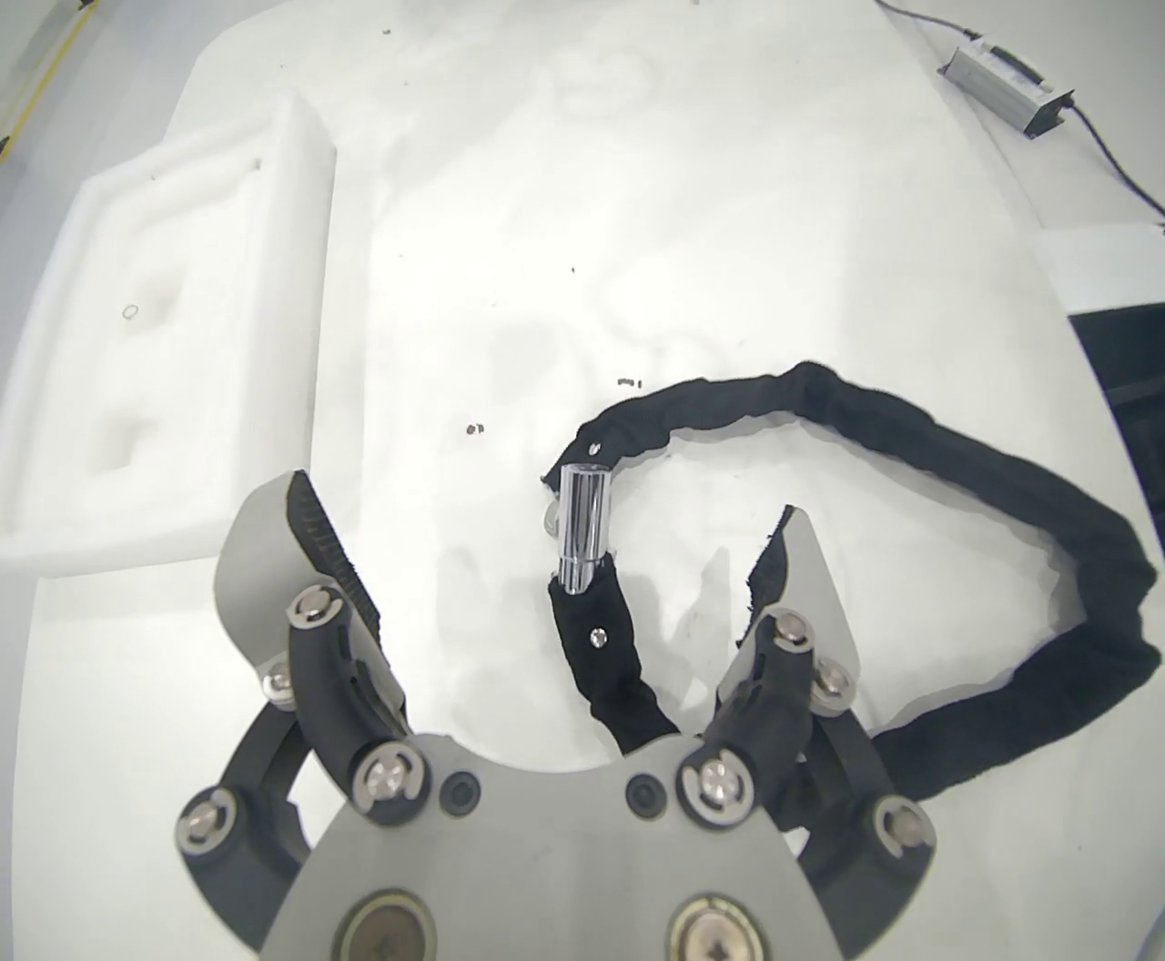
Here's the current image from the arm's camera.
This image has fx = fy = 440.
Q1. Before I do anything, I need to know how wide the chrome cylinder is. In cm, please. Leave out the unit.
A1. 1.9

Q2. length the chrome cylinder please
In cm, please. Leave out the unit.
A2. 4.9

